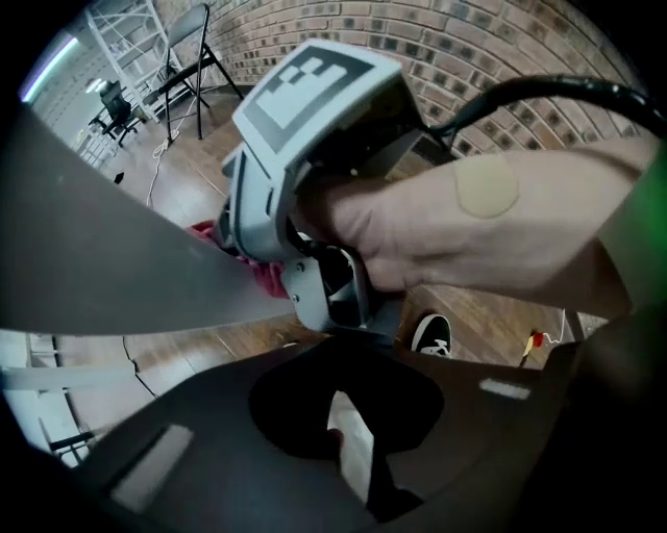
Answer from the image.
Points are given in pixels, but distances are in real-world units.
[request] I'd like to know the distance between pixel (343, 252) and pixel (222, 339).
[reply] 51.1 centimeters
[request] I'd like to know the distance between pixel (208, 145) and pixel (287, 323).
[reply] 99.4 centimeters
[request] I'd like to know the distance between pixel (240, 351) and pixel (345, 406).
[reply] 33.9 centimeters
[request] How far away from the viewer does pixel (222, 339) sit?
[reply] 38.4 centimeters
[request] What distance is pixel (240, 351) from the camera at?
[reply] 37.9 centimeters
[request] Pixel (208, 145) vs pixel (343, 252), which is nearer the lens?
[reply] pixel (343, 252)
